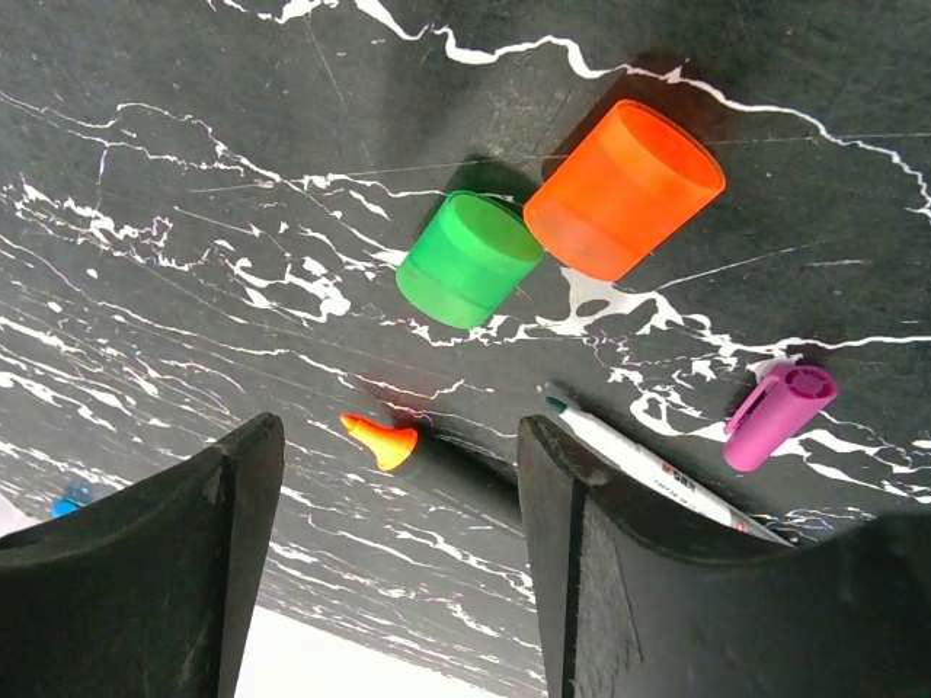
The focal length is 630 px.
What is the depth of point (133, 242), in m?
0.211
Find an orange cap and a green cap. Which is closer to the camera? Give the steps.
Orange cap: at (636, 181), depth ≈ 11.5 cm
Green cap: at (473, 255), depth ≈ 14.4 cm
Depths: 11.5 < 14.4
Closer: orange cap
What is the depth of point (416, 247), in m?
0.156
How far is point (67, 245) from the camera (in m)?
0.227
